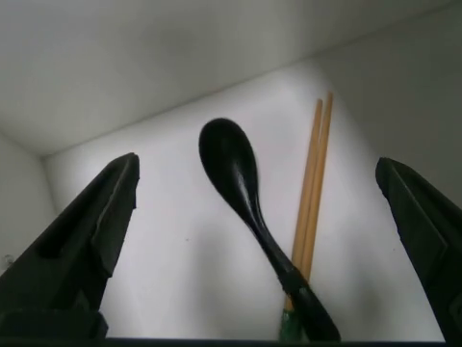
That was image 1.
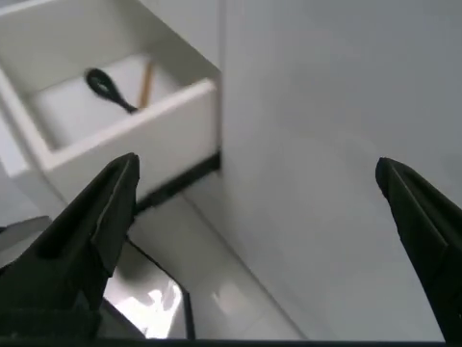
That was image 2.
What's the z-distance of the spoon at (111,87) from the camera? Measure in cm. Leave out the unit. 57.0
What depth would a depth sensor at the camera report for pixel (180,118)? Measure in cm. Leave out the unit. 37.2
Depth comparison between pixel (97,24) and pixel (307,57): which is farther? pixel (97,24)
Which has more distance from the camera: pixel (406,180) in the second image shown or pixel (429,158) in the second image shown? pixel (429,158) in the second image shown
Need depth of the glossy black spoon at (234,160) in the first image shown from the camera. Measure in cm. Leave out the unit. 24.8
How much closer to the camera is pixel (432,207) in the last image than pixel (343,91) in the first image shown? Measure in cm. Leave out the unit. 17.1
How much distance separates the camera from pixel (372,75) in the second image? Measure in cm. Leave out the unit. 19.1
